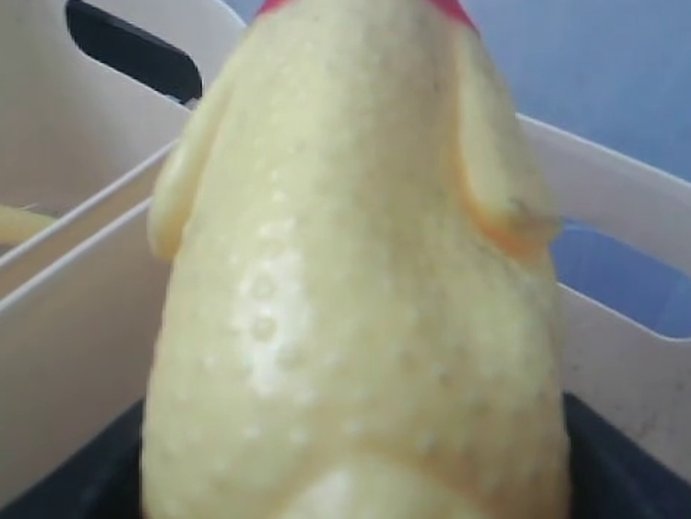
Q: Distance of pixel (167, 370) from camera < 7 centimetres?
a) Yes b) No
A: b) No
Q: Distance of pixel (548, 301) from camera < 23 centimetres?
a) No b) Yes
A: b) Yes
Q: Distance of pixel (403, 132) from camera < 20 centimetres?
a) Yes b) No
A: a) Yes
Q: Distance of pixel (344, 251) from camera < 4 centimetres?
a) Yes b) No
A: b) No
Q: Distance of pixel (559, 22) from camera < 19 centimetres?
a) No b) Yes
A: a) No
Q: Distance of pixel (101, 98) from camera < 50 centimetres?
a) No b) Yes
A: b) Yes
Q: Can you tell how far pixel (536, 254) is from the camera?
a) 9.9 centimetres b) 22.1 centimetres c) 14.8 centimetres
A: a) 9.9 centimetres
